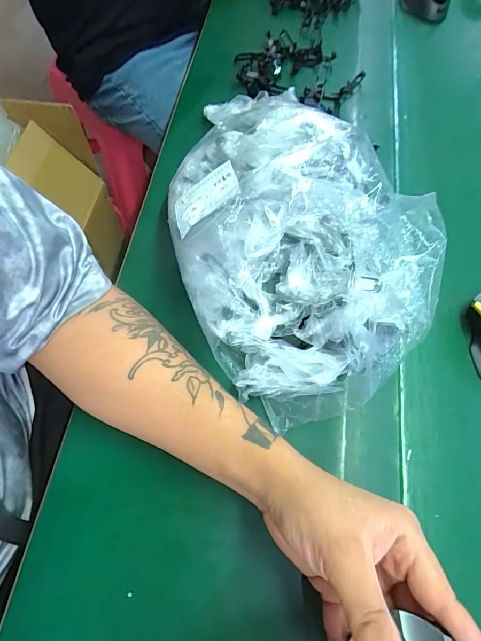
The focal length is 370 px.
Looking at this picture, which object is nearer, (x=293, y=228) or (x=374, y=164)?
(x=374, y=164)

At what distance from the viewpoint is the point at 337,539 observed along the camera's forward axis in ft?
0.714

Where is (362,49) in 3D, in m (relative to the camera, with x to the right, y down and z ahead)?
(0.188, -0.417, 0.569)

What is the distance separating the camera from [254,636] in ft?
0.896

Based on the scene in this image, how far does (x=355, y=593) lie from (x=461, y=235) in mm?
1783

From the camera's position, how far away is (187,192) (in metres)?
0.361

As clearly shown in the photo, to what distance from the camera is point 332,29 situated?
1.861 ft

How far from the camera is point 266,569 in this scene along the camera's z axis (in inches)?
11.39

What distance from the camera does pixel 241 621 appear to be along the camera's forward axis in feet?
0.912

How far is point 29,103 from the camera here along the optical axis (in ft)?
2.300

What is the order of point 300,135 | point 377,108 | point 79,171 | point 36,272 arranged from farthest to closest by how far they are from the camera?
point 79,171, point 377,108, point 300,135, point 36,272

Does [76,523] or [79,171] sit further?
[79,171]

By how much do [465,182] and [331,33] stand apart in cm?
108.1

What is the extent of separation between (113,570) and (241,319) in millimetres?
231

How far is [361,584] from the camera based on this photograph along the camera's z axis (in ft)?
0.677

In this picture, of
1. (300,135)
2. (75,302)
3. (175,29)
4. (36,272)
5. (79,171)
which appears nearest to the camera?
(36,272)

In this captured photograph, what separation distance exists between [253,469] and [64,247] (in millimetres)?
221

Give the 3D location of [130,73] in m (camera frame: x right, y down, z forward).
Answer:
(-0.206, -0.460, 0.690)

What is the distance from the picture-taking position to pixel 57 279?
0.944 feet

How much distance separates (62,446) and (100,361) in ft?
0.384

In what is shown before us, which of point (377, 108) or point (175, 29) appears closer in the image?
point (377, 108)

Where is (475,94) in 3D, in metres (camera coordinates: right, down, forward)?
(0.644, -0.618, 1.011)
